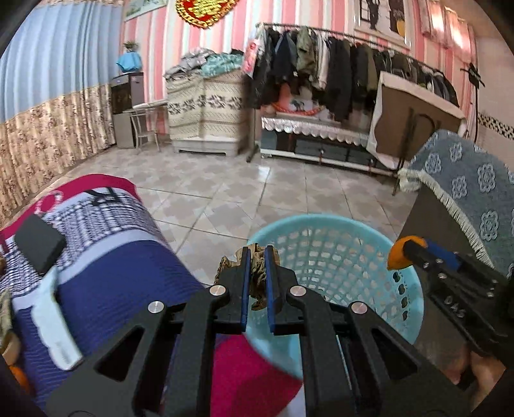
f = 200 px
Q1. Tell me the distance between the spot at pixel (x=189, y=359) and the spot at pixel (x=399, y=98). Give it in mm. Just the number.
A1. 1803

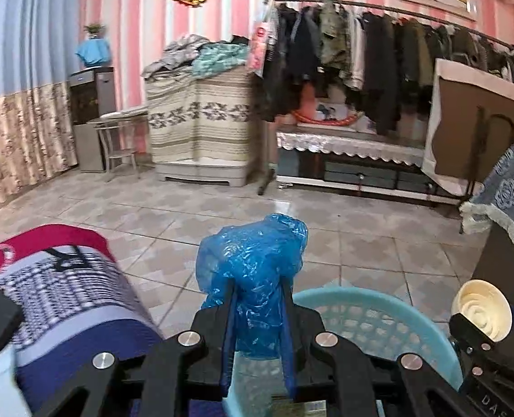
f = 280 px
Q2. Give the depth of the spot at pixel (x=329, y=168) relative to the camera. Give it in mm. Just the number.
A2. 1846

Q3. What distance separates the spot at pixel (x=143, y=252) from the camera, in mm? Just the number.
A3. 1250

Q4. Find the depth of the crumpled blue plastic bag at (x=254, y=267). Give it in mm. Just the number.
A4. 112

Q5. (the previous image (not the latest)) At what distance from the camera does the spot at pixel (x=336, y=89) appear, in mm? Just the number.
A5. 1314

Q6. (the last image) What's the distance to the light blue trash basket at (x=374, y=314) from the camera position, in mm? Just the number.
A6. 322

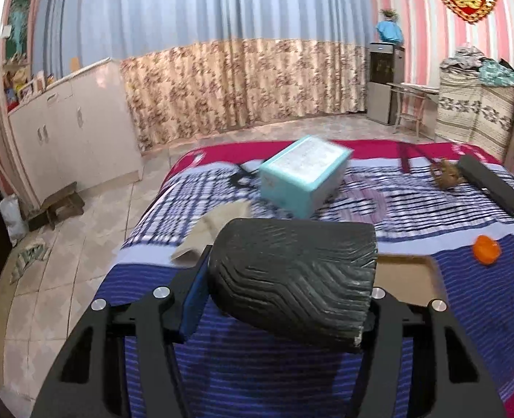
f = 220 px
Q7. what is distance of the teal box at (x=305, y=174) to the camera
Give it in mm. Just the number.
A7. 232

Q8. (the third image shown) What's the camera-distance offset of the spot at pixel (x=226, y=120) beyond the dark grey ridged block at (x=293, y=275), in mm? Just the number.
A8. 2057

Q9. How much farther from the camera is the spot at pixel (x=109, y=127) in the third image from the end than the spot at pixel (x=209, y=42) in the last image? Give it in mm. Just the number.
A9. 430

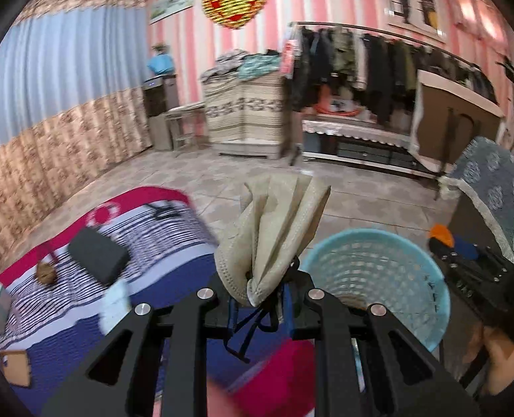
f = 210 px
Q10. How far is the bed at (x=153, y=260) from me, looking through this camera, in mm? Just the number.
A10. 275

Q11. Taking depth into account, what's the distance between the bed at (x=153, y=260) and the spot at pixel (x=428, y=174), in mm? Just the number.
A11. 2199

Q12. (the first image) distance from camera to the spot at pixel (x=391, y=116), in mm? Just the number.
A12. 1193

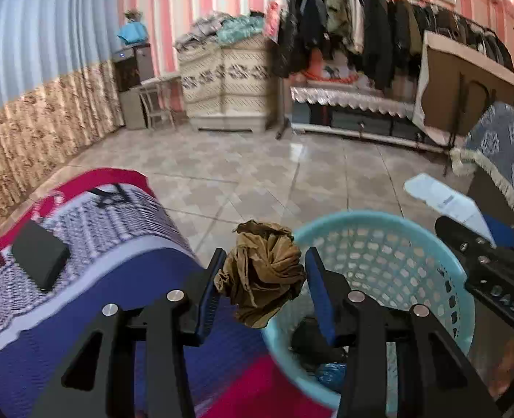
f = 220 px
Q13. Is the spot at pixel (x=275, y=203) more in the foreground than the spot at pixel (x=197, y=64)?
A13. Yes.

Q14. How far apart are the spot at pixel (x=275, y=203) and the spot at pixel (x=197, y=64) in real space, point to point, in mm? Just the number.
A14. 1363

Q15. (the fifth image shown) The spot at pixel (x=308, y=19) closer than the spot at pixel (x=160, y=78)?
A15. Yes.

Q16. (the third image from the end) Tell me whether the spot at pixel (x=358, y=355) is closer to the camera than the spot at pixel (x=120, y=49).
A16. Yes.

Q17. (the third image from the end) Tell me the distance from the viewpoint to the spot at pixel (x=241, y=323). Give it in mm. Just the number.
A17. 153

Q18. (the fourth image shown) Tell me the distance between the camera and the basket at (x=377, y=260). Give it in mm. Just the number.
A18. 337

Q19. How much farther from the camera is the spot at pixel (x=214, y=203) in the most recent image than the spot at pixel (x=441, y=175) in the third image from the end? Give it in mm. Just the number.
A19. 891

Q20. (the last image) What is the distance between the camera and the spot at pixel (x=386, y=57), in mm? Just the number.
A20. 1073

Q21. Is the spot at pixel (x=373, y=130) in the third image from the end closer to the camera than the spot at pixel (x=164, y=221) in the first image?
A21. No.

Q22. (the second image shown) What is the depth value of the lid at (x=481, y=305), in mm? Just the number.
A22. 167

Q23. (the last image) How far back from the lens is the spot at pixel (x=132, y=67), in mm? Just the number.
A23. 1864

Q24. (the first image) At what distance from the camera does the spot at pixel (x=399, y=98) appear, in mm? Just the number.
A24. 1105

